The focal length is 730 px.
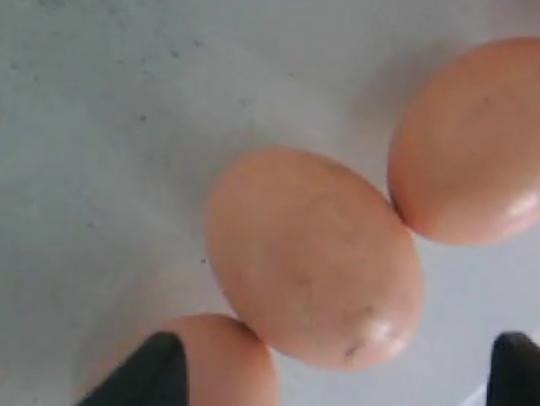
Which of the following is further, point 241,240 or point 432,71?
point 432,71

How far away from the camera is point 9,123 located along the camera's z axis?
0.178m

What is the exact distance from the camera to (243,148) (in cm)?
18.6

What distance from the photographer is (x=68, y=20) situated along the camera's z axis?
0.176 meters

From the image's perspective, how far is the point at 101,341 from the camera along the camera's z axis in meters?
0.190

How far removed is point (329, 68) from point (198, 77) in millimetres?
33

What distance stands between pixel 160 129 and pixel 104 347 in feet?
0.186

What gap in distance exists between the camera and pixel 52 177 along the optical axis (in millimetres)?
181

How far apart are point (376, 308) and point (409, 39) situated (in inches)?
2.94

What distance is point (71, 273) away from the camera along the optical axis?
7.31 inches

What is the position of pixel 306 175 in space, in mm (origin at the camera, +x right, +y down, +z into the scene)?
(8, -6, 161)

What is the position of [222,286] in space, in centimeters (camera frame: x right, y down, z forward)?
(-1.0, 1.8, 16.0)

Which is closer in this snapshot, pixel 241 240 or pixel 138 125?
pixel 241 240

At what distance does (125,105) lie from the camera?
180mm

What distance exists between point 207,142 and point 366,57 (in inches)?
1.82

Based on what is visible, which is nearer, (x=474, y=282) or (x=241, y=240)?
(x=241, y=240)

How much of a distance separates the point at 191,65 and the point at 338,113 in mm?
39

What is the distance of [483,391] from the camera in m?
0.208

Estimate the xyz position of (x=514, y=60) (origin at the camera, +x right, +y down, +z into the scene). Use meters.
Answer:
(0.056, -0.033, 0.161)

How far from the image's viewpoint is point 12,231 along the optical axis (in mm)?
182
